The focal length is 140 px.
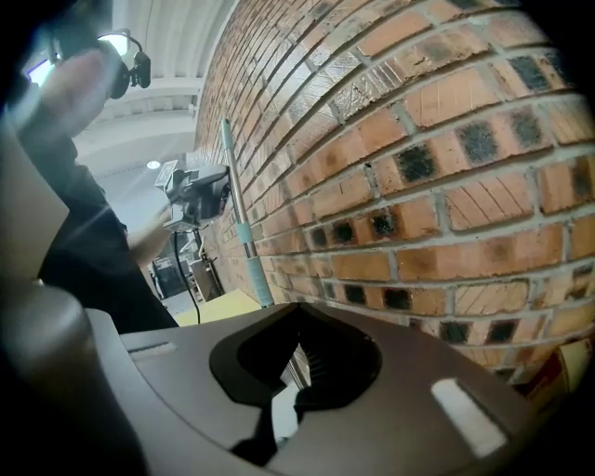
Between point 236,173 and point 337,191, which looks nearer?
point 337,191

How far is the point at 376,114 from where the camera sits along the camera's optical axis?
0.133 meters

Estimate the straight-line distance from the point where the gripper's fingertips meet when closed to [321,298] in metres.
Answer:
0.247

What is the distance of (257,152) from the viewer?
0.348 meters

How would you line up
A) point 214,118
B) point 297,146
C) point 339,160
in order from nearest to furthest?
1. point 339,160
2. point 297,146
3. point 214,118

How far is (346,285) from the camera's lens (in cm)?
25.5

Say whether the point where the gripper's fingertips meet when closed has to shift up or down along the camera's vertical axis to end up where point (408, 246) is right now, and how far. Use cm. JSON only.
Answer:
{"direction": "up", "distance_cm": 3.9}

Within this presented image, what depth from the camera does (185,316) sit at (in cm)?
79.8

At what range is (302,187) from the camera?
267mm

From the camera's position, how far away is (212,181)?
0.810ft

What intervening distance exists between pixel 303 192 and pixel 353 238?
131 millimetres

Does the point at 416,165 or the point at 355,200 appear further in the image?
the point at 355,200

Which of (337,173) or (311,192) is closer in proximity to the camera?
(337,173)

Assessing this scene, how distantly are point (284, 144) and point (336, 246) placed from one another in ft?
0.772

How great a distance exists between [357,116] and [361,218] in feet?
0.484

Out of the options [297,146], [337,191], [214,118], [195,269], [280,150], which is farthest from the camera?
[195,269]

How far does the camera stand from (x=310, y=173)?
0.242 meters

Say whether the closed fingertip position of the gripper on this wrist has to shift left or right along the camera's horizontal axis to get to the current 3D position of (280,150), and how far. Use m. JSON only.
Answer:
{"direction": "left", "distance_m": 0.034}

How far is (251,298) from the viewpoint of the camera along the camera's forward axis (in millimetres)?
858

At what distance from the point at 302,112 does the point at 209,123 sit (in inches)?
34.89

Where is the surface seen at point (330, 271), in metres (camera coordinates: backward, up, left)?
(-0.277, -0.071, -0.064)

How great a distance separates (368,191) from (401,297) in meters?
0.167

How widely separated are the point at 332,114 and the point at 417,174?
0.498 feet

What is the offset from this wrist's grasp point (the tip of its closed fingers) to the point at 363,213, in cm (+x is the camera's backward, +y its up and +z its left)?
(-8.6, 8.6, -10.2)

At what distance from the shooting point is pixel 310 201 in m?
0.263

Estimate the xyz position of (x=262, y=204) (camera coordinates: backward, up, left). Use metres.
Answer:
(-0.403, 0.095, 0.108)

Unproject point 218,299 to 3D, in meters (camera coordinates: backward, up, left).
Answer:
(-1.002, -0.525, 0.665)
